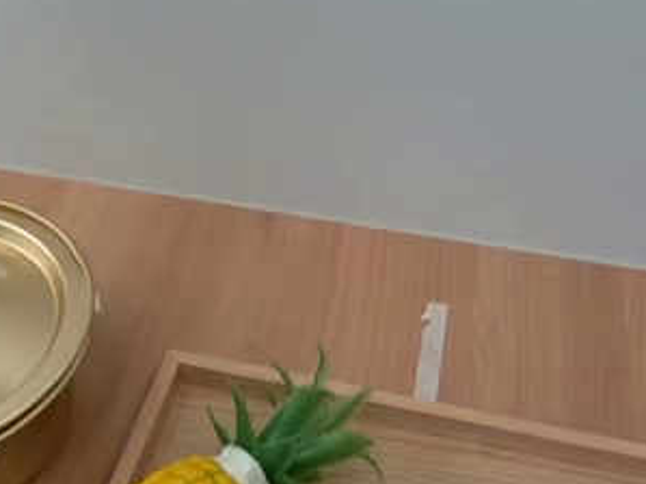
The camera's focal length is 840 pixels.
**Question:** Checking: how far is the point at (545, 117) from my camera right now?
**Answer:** 469 millimeters.

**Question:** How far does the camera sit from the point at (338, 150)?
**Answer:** 505 millimeters.

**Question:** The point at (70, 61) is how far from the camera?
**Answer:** 496 millimeters.

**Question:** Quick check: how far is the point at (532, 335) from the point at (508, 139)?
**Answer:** 108 millimeters.

